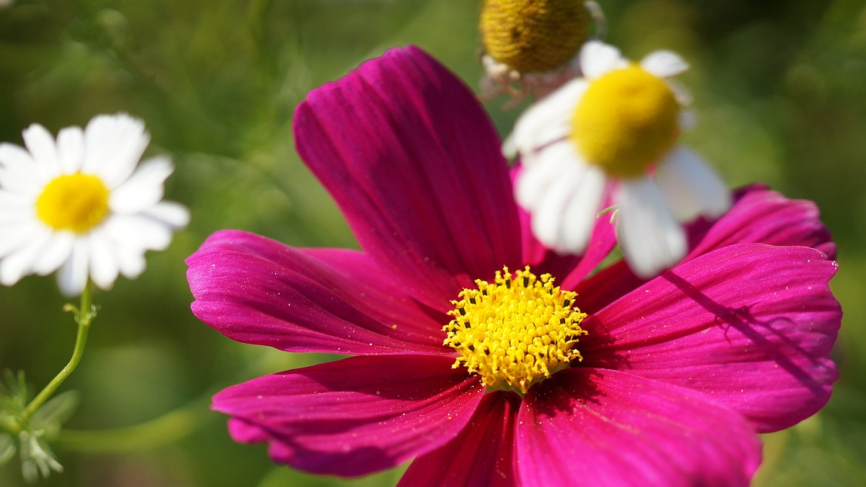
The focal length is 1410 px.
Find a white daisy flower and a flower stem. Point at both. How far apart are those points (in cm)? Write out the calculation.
White daisy flower: at (615, 159), depth ≈ 13.4 cm
Flower stem: at (76, 357), depth ≈ 14.3 cm
Difference in the image plane ≈ 5.7 cm
Depth difference = 14.3 - 13.4 = 0.9 cm
Total distance = √(difference in the image plane² + depth difference²) = √(5.7² + 0.9²) = 5.8 cm
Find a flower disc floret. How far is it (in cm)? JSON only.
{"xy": [515, 329], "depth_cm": 15.5}
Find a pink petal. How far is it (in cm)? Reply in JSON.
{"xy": [354, 411], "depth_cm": 14.4}
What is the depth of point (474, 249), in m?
0.165
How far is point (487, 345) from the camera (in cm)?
15.5
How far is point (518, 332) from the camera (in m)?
0.155
